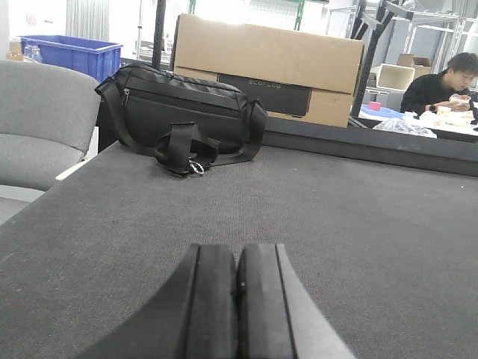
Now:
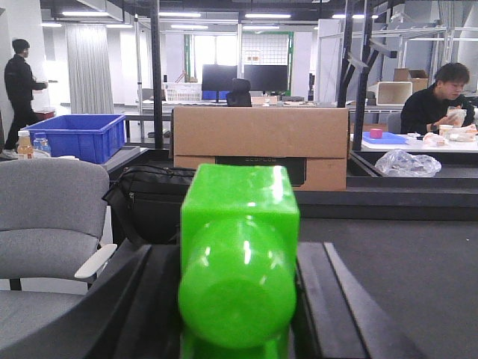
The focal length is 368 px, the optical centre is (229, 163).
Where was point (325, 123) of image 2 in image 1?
[337, 53]
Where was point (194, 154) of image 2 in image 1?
[196, 67]
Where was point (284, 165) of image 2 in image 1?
[288, 93]
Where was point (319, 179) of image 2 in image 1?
[321, 113]
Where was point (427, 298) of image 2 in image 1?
[421, 220]
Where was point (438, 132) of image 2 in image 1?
[435, 113]
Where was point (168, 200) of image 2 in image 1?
[164, 102]
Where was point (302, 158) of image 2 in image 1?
[307, 88]
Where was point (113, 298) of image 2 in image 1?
on the gripper
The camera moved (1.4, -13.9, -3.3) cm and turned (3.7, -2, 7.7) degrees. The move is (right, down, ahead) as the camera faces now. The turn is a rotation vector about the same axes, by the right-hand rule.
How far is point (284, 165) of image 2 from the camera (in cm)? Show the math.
Match in image 1: (288, 93)
Lens distortion: small
Corrected for the turn = (288, 93) rotated by (-3.7, 2, -7.7) degrees = (292, 109)
Shift in y = 109 - 165 = -56 px
Pixels from centre = 109 - 163 = -54 px
Depth = (focal length * move down - pixels from centre * move ahead) / shift = (368 * (-13.9) - (-54) * (-3.3)) / (-56) = (-5115.2 - 178.2) / (-56) = -5293.4 / (-56) = 94.5 cm
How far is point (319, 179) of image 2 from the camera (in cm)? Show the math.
Match in image 1: (321, 113)
Lens distortion: small
Corrected for the turn = (321, 113) rotated by (-3.7, 2, -7.7) degrees = (328, 124)
Shift in y = 124 - 179 = -55 px
Pixels from centre = 124 - 163 = -39 px
Depth = (focal length * move down - pixels from centre * move ahead) / shift = (368 * (-13.9) - (-39) * (-3.3)) / (-55) = (-5115.2 - 128.7) / (-55) = -5243.9 / (-55) = 95.3 cm
